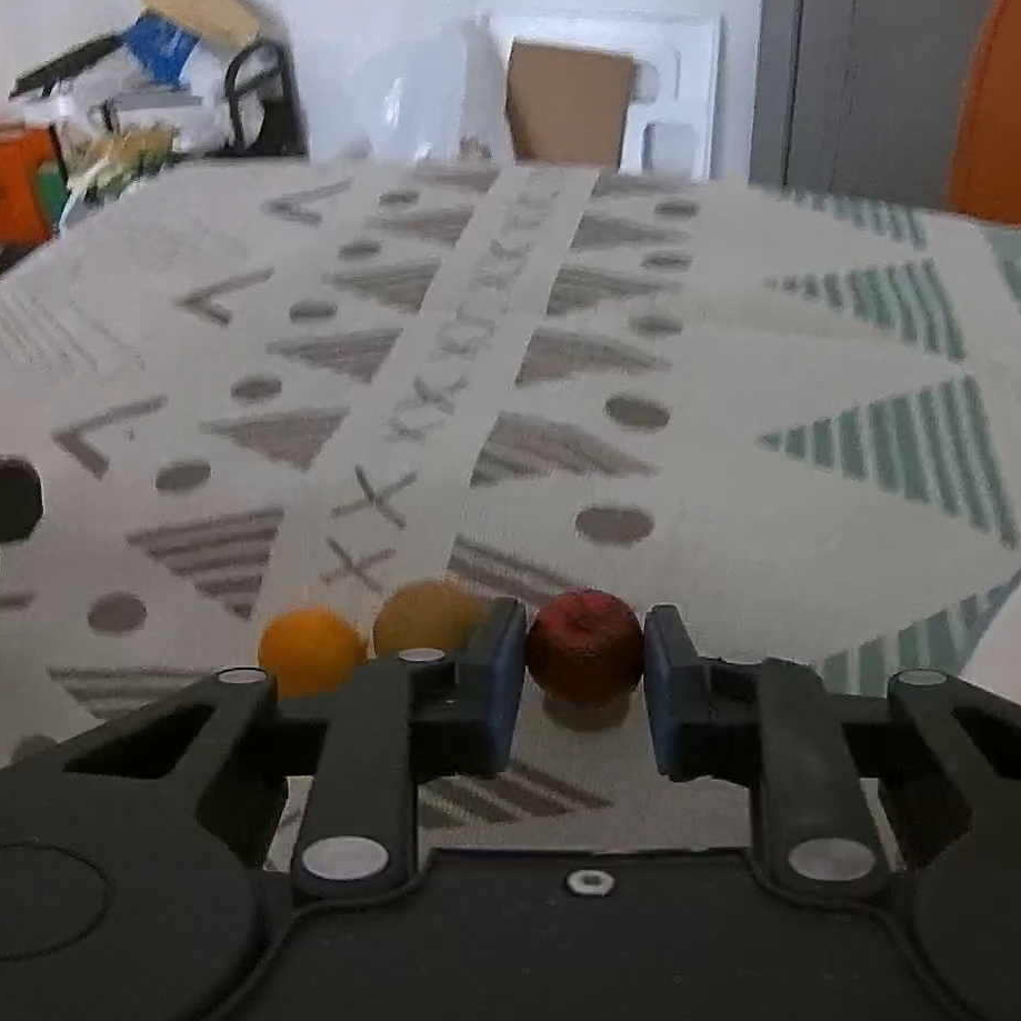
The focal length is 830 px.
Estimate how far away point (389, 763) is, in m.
0.071
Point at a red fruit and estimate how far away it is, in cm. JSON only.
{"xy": [581, 638], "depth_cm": 12.3}
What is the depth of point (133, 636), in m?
0.184
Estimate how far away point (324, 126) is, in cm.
169.3
